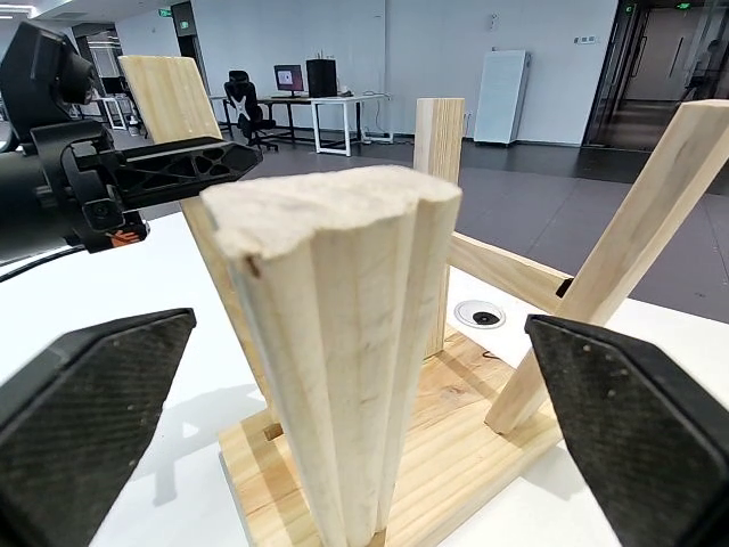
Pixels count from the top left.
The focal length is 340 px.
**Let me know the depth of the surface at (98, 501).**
approximately 0.063 m

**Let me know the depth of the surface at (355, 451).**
approximately 0.100 m

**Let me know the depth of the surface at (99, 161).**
approximately 0.159 m

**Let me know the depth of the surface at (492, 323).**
approximately 0.399 m

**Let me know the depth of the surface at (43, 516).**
approximately 0.051 m

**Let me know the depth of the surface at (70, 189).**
approximately 0.157 m

